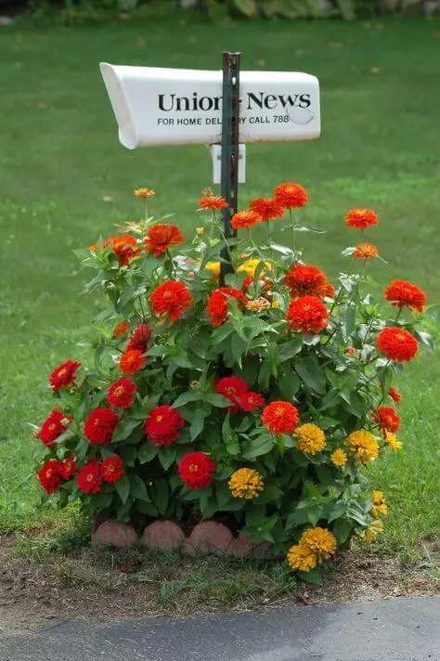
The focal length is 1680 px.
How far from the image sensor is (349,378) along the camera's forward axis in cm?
525

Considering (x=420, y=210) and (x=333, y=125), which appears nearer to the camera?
(x=420, y=210)

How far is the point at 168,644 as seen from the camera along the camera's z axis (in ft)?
15.7

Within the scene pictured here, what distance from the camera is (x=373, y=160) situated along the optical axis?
535 inches

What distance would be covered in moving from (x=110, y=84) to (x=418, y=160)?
28.0 feet

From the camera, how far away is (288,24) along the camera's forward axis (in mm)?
20859

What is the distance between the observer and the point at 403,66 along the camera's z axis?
17.9 m

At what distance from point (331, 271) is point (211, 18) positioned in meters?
11.8

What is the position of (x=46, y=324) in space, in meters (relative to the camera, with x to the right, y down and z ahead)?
(-0.93, -0.03, 8.99)

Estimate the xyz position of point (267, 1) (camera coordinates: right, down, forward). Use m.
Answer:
(0.61, -4.22, 21.56)

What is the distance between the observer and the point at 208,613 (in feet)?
16.5

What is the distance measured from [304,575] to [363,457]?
418 mm

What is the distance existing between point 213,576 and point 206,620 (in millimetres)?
278

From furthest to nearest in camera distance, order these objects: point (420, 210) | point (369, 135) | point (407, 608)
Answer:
point (369, 135), point (420, 210), point (407, 608)

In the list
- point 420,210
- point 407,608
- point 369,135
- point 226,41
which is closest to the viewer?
point 407,608

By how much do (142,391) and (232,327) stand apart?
1.76ft

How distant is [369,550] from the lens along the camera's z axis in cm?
554

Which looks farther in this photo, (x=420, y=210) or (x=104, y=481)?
(x=420, y=210)

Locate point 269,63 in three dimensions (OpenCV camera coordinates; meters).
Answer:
(0.53, -2.85, 17.94)

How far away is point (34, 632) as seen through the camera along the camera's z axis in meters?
4.93

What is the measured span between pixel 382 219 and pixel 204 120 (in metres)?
6.22

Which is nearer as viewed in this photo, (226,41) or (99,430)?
(99,430)

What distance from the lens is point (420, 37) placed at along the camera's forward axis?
65.2 ft
